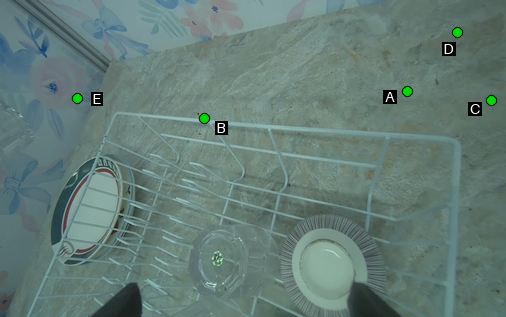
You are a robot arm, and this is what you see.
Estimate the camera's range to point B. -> 451 mm.
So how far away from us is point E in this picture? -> 649 mm.
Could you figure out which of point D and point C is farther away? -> Point D.
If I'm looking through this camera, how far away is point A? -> 320 mm.
